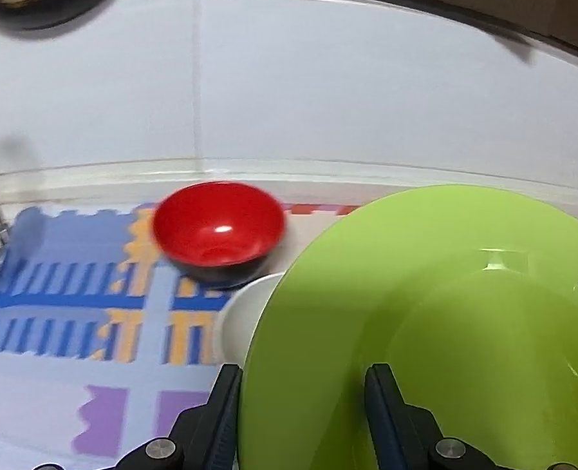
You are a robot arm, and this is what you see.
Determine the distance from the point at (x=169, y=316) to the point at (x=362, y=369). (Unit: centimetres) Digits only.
25.0

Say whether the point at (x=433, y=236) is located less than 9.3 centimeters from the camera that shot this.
No.

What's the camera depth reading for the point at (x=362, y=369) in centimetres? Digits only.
12.3

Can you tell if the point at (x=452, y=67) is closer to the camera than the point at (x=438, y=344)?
No.

